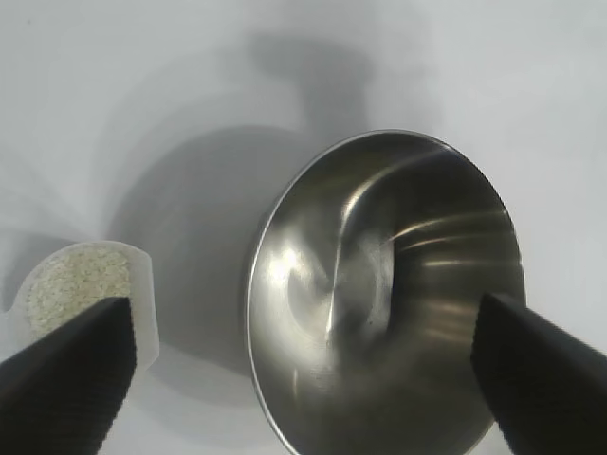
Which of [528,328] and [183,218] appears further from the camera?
[183,218]

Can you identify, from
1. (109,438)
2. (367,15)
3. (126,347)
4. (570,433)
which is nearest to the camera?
(570,433)

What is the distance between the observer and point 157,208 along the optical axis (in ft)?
1.087

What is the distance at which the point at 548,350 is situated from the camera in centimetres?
9.2

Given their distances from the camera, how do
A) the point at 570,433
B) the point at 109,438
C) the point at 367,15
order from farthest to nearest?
the point at 367,15 → the point at 109,438 → the point at 570,433

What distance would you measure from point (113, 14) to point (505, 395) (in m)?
0.326

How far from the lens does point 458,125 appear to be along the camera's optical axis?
1.520ft

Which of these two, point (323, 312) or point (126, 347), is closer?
point (126, 347)

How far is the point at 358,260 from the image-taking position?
37.6 cm

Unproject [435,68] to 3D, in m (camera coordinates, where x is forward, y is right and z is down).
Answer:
(0.457, 0.117, -0.136)

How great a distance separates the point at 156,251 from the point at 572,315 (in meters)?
0.428

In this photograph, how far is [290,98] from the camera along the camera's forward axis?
0.384 meters

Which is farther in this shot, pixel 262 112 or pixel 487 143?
pixel 487 143

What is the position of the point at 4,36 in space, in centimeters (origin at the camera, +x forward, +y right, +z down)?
(29.4, -18.1, -10.6)

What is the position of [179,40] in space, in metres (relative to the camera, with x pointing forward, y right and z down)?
(0.345, -0.091, -0.122)

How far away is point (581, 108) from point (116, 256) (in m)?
0.513

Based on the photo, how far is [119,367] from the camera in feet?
0.375

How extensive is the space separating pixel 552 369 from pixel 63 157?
11.79 inches

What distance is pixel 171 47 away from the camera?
342mm

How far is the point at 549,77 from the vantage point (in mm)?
532

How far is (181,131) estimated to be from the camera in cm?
34.2

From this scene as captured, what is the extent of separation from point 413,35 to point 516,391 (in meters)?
0.403

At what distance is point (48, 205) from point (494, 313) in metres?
0.278
